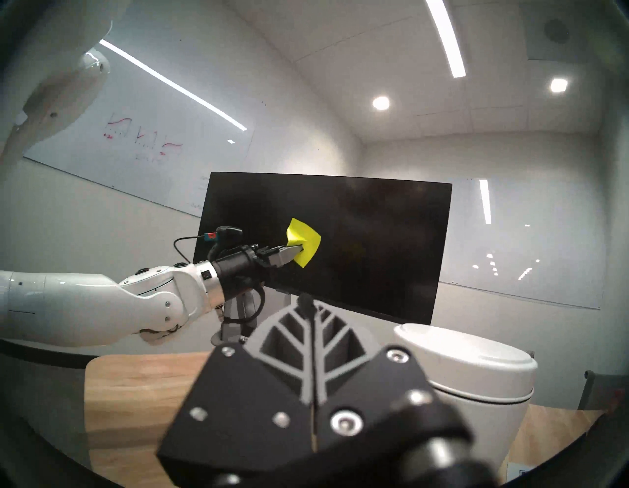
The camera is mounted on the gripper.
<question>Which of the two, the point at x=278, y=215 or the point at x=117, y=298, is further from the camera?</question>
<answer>point at x=278, y=215</answer>
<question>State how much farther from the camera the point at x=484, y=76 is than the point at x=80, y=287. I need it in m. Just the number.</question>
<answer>1.59</answer>
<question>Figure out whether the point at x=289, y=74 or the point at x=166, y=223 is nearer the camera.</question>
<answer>point at x=166, y=223</answer>
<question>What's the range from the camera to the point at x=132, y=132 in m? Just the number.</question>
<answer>1.40</answer>
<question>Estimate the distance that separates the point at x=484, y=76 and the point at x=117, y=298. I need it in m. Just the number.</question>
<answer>2.82</answer>
